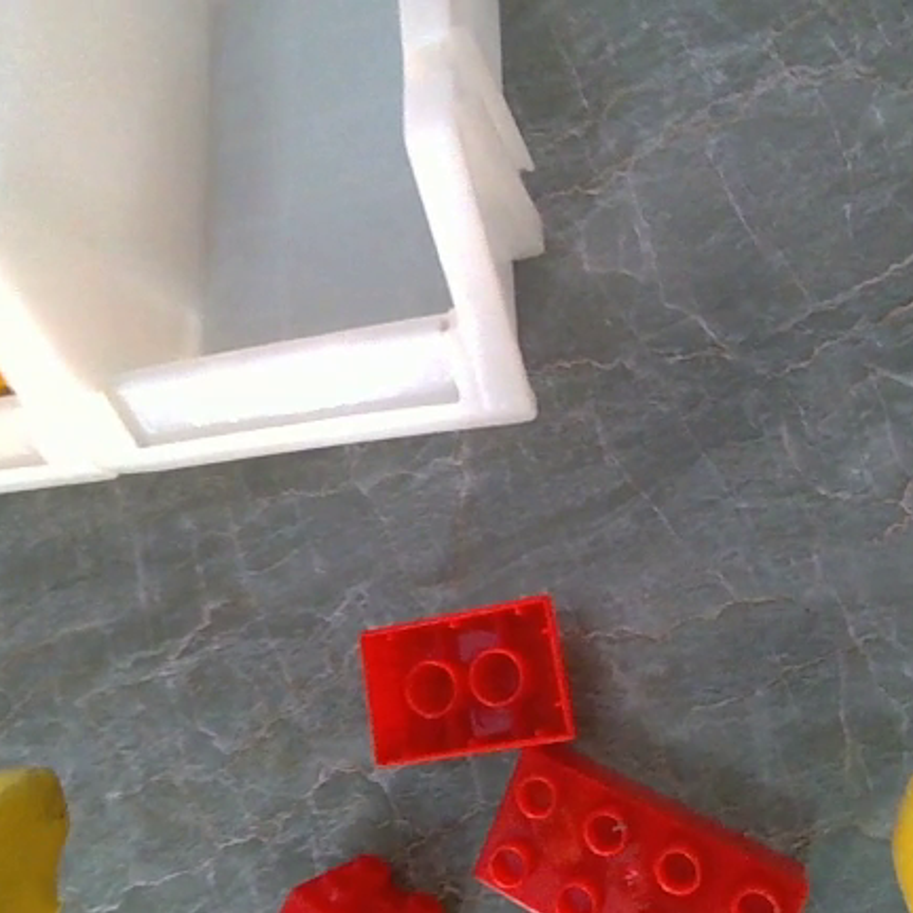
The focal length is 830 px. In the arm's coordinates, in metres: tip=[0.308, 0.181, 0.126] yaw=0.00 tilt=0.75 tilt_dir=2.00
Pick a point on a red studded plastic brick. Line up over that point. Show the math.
Red studded plastic brick: pixel (656, 886)
Going straight down, the gripper lands at: (651, 744)
Gap right in the image ~ 0.003 m
Gap up in the image ~ -0.027 m
Image right, in the arm's axes = (cos(yaw), sin(yaw)) = (cos(0.00), sin(0.00)) = (1.000, 0.000)
Image up, in the arm's axes = (-sin(yaw), cos(yaw)) = (0.000, 1.000)
Move = gap right * image right + gap up * image up = 0.003 * (1.000, 0.000) + (-0.027) * (0.000, 1.000) = (0.003, -0.027) m
Target = tip + move = (0.308, 0.181) + (0.003, -0.027) = (0.311, 0.154) m
Distance to move = sqrt(0.003**2 + (-0.027)**2) = 0.027 m
Lined up before the move (within 0.02 m)? 0.027 >= 0.02, so no
